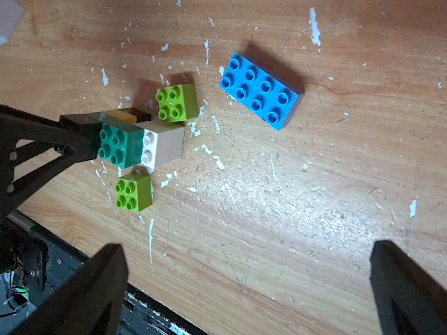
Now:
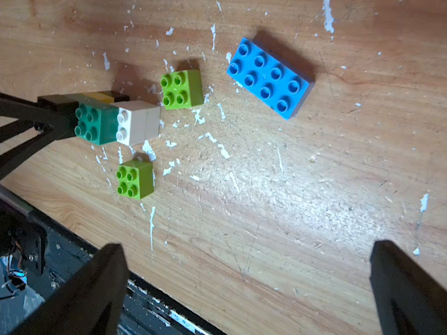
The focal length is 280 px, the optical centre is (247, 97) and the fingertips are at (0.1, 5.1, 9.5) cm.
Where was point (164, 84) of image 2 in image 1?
[160, 99]
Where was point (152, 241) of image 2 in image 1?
[151, 253]
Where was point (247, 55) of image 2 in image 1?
[238, 68]
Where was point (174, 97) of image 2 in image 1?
[169, 111]
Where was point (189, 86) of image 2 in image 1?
[183, 100]
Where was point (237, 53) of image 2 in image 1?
[228, 67]
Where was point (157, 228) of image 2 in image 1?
[156, 241]
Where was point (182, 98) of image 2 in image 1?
[177, 111]
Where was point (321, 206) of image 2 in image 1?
[314, 214]
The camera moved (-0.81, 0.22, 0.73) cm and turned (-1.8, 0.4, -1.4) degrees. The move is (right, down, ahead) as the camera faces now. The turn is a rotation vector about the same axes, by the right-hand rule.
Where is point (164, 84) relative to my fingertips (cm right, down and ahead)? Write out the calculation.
Same point in image 1: (160, 99)
Lens distortion: small
With the camera's turn undone = (160, 99) rotated by (1.8, -0.4, 1.4) degrees = (158, 88)
Disparity in x = 158 − 164 = -6 px, too small to triangulate
Estimated depth ≈ 26.1 cm
Right of the camera = (x − centre x) × depth / focal length = (164 − 247) × 26.1 / 280 = -7.7 cm
Down from the camera = (y − centre y) × depth / focal length = (84 − 97) × 26.1 / 280 = -1.2 cm
Offset = (right, down, depth) − fingertips = (-7.7, -1.2, 26.1) − (0.1, 5.1, 9.5) = (-7.8, -6.3, 16.6) cm
Between the fingers? no
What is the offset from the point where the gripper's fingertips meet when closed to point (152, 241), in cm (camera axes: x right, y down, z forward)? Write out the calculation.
Same point in image 1: (151, 253)
Lens distortion: small
With the camera's turn undone = (151, 253) rotated by (1.8, -0.4, 1.4) degrees = (147, 240)
Disparity in x = 147 − 152 = -5 px, too small to triangulate
Estimated depth ≈ 31.7 cm
Right of the camera ≈ -10.8 cm
Down from the camera ≈ 15.2 cm
Offset = (right, down, depth) − fingertips = (-10.8, 15.2, 31.7) − (0.1, 5.1, 9.5) = (-10.9, 10.1, 22.2) cm
Between the fingers? no
